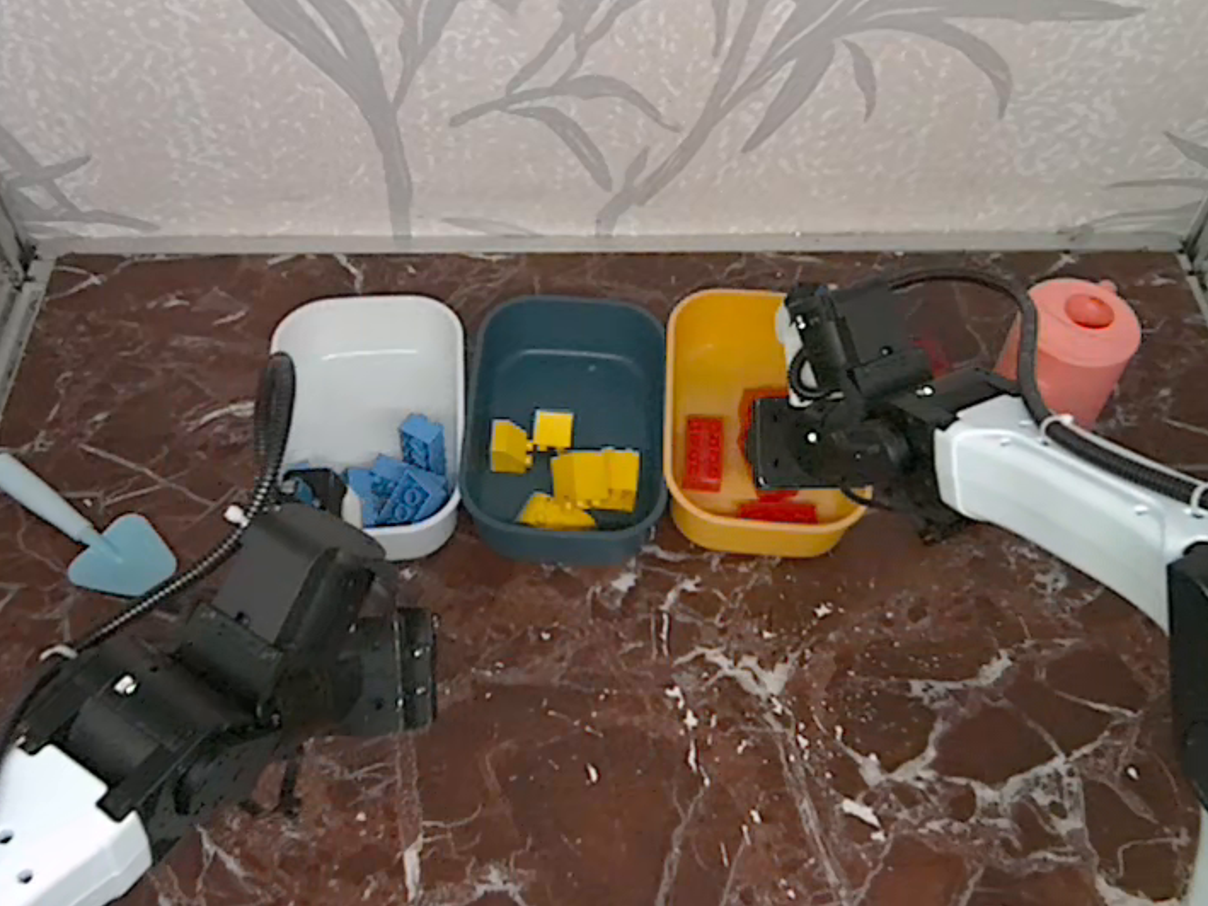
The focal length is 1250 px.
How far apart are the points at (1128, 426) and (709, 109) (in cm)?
46.5
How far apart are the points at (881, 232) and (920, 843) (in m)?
0.64
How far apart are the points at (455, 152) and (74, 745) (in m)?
0.77
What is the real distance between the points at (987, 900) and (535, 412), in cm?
49.6
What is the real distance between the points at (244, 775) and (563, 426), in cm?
54.5
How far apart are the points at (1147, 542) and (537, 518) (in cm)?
53.3
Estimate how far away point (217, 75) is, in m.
1.12
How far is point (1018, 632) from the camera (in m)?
0.97
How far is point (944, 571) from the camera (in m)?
1.00
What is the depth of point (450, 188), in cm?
122.6
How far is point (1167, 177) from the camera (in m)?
1.22
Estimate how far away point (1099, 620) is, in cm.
97.4
